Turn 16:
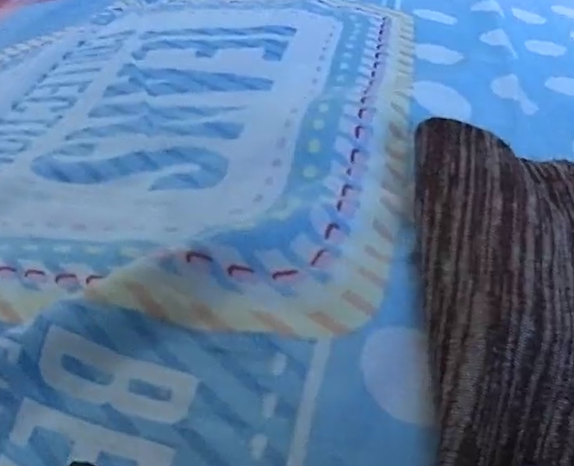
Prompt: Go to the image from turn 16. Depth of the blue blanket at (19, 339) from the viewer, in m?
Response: Its depth is about 0.129 m.

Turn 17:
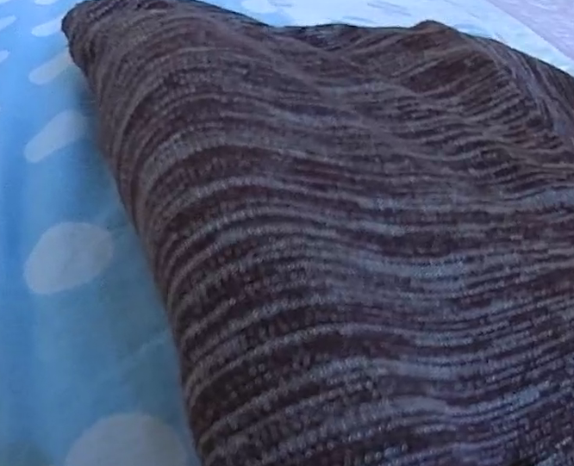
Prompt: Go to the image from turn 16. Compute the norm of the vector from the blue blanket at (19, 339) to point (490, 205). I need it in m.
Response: It's about 0.147 m.

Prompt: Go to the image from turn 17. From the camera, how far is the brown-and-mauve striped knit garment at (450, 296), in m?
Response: The brown-and-mauve striped knit garment at (450, 296) sits about 0.120 m away.

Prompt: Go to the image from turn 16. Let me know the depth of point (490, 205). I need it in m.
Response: It's about 0.161 m away.

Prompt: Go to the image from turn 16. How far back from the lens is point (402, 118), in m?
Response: Point (402, 118) sits about 0.220 m away.

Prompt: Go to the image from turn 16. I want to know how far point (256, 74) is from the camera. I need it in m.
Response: About 0.260 m from the camera.

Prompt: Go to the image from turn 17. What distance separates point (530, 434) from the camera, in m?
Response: 0.101 m, roughly.

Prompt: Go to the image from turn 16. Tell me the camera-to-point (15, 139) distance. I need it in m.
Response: It's roughly 0.236 m from the lens.

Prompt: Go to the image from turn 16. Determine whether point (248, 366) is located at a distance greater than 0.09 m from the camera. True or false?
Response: true

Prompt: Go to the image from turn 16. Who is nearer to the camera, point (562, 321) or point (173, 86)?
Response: That would be point (562, 321).

